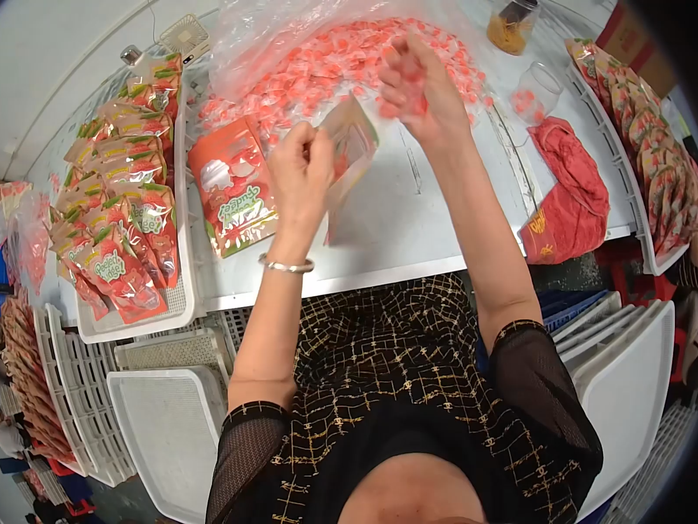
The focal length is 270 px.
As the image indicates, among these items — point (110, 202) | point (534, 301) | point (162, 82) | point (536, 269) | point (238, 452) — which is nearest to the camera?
point (238, 452)

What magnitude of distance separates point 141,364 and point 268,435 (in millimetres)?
860

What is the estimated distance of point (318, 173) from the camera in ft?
0.751

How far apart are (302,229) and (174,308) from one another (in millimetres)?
392

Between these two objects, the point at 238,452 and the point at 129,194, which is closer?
the point at 238,452

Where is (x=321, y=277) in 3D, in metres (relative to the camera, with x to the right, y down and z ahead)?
(-0.047, 0.026, 0.455)

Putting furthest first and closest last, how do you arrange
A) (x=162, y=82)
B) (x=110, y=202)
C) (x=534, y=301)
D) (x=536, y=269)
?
(x=536, y=269) → (x=162, y=82) → (x=110, y=202) → (x=534, y=301)

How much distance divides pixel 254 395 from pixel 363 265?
0.274 m

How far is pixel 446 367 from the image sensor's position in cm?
27.6

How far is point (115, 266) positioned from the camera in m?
0.379

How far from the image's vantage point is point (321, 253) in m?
0.463

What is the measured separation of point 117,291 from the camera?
397 millimetres

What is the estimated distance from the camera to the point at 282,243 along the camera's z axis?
0.246 m

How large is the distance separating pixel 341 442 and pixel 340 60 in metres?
0.632

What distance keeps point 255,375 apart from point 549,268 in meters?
1.291

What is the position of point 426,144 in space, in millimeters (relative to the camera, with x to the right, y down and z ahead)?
(79, -114, 238)

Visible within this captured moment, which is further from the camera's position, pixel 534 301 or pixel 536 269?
pixel 536 269

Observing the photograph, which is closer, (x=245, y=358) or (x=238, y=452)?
(x=238, y=452)

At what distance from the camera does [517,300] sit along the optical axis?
0.875 ft

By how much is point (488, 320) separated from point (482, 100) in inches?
18.13

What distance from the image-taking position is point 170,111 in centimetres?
44.3

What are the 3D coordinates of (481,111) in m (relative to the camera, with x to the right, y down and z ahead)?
(0.294, -0.318, 0.456)

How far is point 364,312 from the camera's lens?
0.586 meters
